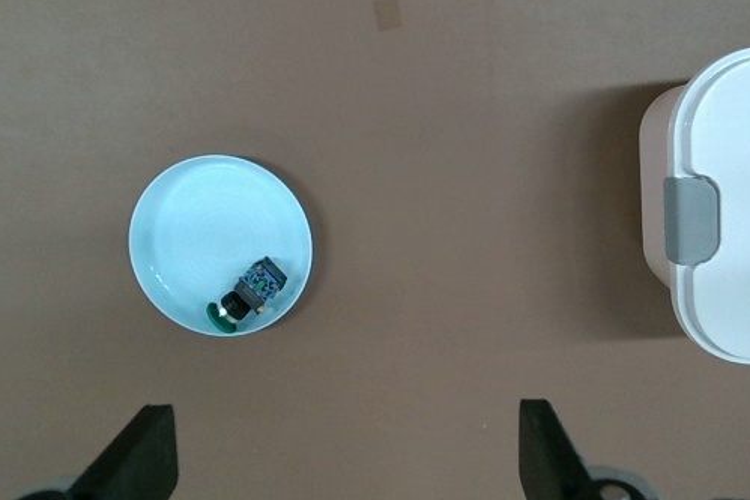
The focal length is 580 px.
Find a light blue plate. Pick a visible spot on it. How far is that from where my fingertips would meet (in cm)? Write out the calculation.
Where the fingertips would meet: at (351, 414), depth ≈ 16.4 cm
Light blue plate: at (214, 213), depth ≈ 59.0 cm
Ahead = object depth − fingertip depth = 59.0 − 16.4 = 42.6 cm
Right of the fingertips ≈ -16.6 cm
Down from the fingertips ≈ -4.2 cm
Straight-line distance = √(ahead² + right² + down²) = √(42.6² + (-16.6)² + (-4.2)²) = 45.9 cm
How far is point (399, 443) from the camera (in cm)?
62.0
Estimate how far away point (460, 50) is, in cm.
55.9
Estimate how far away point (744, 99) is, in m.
0.41
